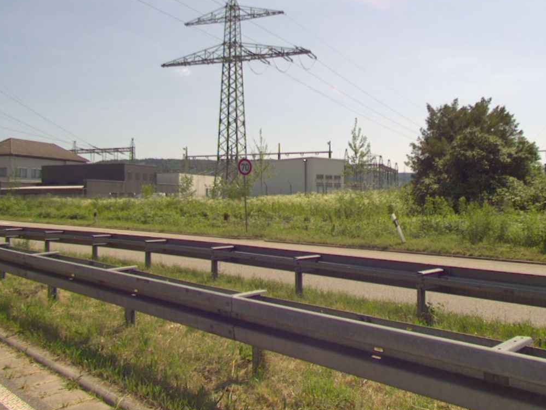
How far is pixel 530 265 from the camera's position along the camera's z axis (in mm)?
13773

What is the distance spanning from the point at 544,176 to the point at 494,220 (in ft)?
37.8

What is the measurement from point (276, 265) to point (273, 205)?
21767mm

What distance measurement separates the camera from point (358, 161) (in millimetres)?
33042

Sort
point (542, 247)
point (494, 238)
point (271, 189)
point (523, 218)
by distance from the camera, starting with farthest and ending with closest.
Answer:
point (271, 189)
point (523, 218)
point (494, 238)
point (542, 247)

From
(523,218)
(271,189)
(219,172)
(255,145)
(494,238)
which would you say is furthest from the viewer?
(219,172)

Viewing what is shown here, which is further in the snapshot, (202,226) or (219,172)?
(219,172)

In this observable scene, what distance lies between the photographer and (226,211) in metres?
29.5

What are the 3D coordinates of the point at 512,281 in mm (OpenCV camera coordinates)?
(4707, 1446, 10644)

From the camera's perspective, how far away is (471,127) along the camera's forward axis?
1114 inches

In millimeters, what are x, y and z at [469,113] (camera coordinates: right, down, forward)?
(11149, -5058, 30405)

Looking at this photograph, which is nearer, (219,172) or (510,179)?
(510,179)

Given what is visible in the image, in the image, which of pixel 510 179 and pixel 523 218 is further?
pixel 510 179

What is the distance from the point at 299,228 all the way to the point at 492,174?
9124 mm

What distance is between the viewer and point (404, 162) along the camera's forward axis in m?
29.7

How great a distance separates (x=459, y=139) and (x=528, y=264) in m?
12.4

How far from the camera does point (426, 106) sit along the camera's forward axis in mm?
30682

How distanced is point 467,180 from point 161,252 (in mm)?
20681

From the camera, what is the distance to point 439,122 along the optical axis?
95.8 feet

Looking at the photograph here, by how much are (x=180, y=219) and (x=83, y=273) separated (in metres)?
21.3

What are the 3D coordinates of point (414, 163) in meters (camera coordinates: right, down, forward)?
(7.56, -2.16, 28.86)

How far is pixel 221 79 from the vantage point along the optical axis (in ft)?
200

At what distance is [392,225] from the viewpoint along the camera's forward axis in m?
21.1
